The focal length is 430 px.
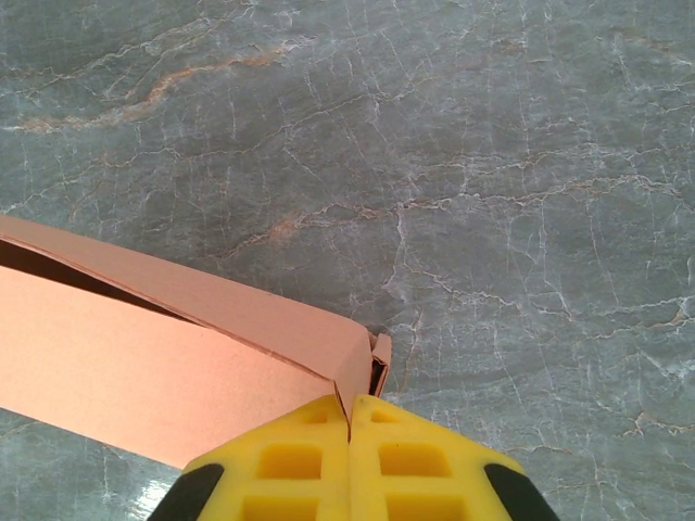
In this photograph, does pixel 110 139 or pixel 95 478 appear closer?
pixel 95 478

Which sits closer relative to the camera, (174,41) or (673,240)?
(673,240)

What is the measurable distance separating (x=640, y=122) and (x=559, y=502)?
18.7 centimetres

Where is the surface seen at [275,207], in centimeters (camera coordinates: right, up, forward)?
(-4.1, 2.6, 22.7)

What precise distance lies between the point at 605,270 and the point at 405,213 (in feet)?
0.33

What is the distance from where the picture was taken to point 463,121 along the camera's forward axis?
221 millimetres

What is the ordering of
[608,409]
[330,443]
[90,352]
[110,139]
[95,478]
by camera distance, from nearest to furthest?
[330,443] < [90,352] < [608,409] < [95,478] < [110,139]

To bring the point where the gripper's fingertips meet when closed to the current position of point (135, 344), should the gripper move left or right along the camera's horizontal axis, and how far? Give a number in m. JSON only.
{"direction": "left", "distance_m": 0.054}

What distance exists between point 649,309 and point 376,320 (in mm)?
130

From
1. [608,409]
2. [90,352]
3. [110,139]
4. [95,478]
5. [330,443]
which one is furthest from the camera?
[110,139]

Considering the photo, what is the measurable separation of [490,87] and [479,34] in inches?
1.23

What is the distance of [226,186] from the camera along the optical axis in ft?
0.76

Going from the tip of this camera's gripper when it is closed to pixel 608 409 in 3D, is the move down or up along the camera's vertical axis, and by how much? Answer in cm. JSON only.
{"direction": "down", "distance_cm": 3.6}

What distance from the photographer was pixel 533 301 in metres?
0.20

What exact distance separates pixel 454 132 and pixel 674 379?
0.513ft

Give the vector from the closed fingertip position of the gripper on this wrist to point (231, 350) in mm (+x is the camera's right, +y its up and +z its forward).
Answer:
(-28, 14, 5)

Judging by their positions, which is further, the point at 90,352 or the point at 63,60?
the point at 63,60

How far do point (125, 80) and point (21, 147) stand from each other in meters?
0.07

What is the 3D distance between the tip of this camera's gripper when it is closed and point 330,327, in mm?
25

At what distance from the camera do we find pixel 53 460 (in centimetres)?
22.3

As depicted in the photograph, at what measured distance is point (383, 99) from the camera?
0.747 ft

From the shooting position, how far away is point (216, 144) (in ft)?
0.77

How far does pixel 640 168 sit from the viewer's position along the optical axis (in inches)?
8.17

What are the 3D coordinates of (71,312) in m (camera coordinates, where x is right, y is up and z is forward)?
(-0.072, -0.014, 0.107)

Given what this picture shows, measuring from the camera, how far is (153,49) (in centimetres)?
24.9

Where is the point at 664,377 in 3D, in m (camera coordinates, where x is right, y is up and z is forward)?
(0.144, -0.056, 0.194)

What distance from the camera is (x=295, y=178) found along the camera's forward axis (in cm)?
22.8
